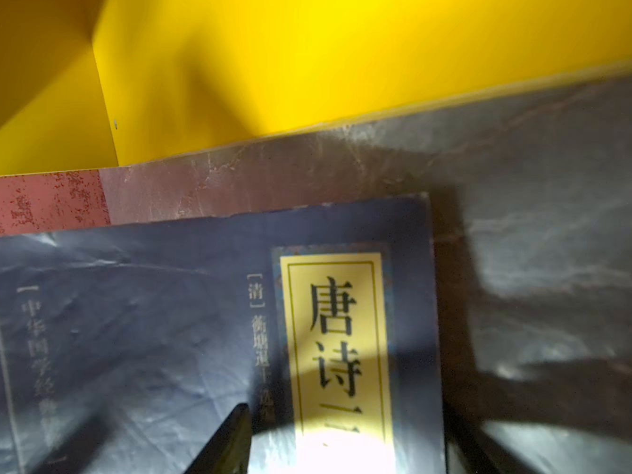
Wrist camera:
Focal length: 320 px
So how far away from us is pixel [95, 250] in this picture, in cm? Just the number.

10.1

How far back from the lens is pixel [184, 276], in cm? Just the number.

9.8

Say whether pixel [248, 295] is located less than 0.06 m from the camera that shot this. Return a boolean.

False

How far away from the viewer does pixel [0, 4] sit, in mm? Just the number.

275

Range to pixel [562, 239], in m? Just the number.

0.059

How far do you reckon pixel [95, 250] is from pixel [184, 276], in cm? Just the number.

2.9

